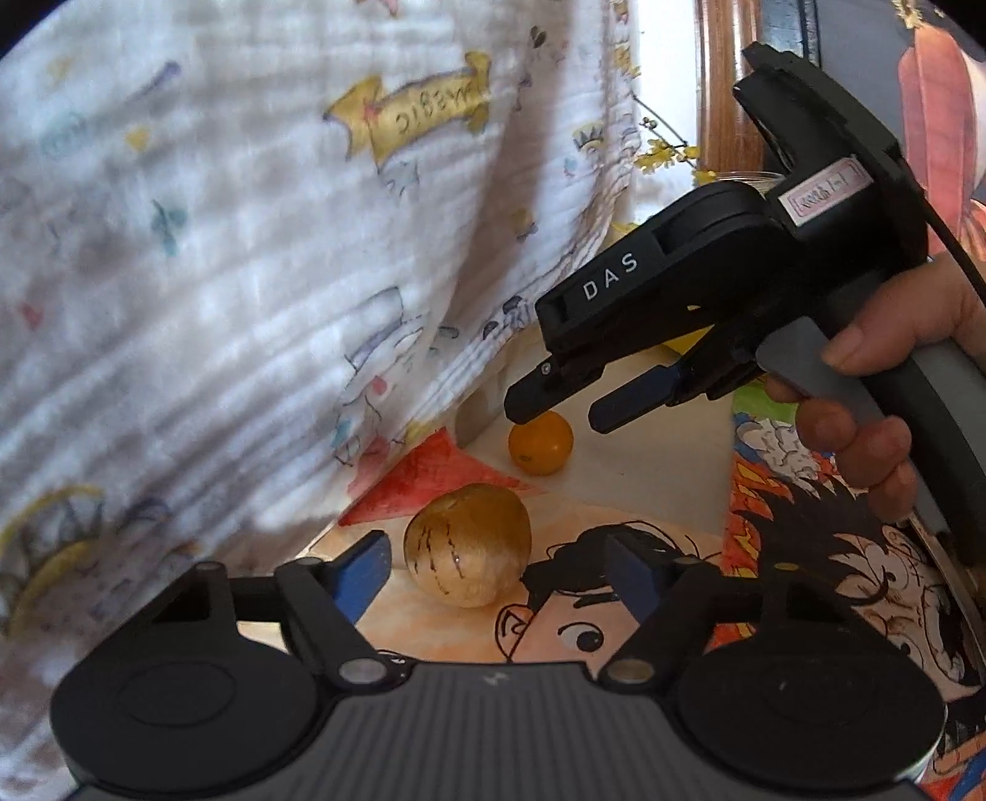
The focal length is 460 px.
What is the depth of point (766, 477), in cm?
23.1
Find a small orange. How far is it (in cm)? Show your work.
Location: (539, 446)
Opposite edges: (511, 459), (572, 432)
Apparent size = √((572 − 511)² + (459 − 432)²) = 67 px
True size ≈ 3.5 cm
Depth = focal length × true size ÷ apparent size = 460 × 3.5 ÷ 67 = 24.0 cm
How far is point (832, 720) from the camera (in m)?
0.04
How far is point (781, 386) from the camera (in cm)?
14.3
